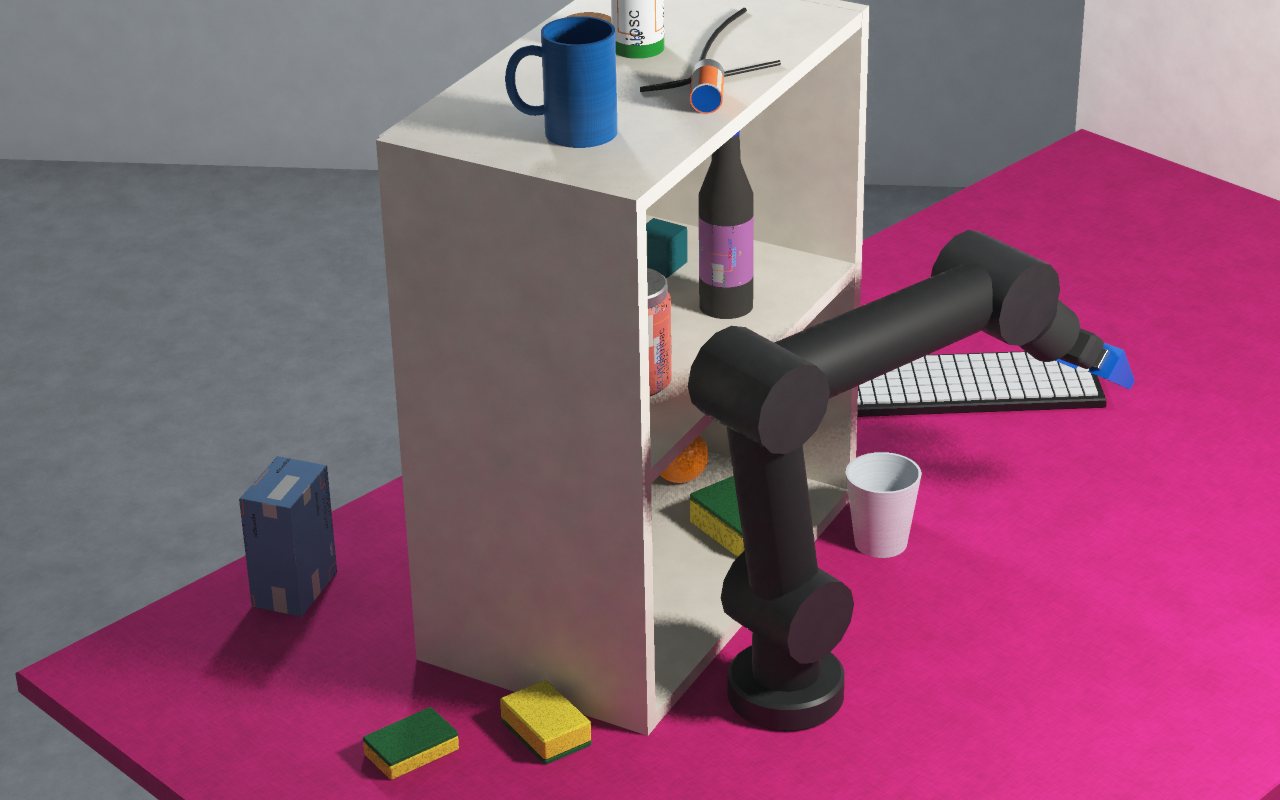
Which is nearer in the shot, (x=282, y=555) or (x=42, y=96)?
(x=282, y=555)

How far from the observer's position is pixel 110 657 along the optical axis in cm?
290.0

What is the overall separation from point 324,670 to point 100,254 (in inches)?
112.74

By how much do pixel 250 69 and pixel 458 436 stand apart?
128.15 inches

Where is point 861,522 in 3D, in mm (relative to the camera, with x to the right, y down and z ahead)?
(257, 142, 3018)

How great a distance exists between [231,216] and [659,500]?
2.78 meters

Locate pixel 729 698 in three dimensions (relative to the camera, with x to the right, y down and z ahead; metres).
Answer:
(0.097, 0.322, 2.801)

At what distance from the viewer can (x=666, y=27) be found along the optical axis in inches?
109.66

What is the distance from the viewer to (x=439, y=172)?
2.54 m

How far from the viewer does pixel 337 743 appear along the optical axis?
9.062 feet

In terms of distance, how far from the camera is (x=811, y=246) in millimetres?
2991

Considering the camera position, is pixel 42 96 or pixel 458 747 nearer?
pixel 458 747

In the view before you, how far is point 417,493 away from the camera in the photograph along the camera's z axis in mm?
2762

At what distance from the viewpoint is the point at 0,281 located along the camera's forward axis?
5456 mm

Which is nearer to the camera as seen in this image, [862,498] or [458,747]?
[458,747]

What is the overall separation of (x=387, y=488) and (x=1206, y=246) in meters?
1.26

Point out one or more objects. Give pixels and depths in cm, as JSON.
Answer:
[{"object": "block", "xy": [666, 246], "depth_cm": 293.0}, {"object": "bottle", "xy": [726, 236], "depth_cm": 281.4}]

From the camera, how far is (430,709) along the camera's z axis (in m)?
2.77
